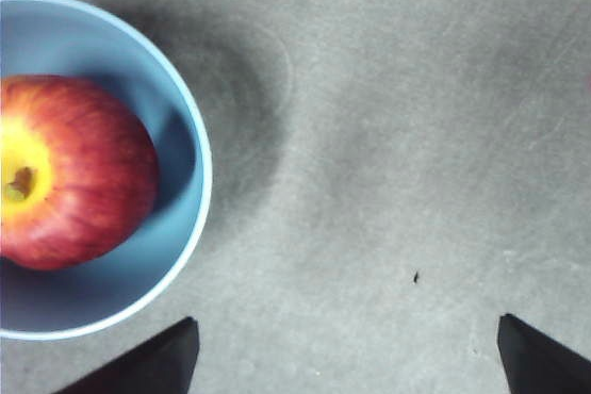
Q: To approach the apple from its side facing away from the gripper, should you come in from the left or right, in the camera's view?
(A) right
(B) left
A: (B)
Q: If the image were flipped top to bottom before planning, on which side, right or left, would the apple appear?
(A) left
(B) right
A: (A)
